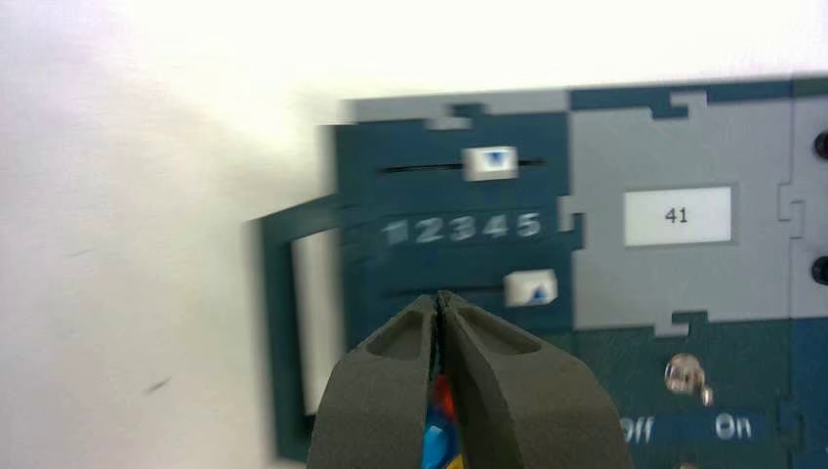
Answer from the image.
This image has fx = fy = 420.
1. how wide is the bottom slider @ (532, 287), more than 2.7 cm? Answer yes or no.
No
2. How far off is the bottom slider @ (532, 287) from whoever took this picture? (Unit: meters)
Somewhere near 0.190 m.
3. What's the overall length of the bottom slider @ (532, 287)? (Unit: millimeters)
That's around 26 mm.
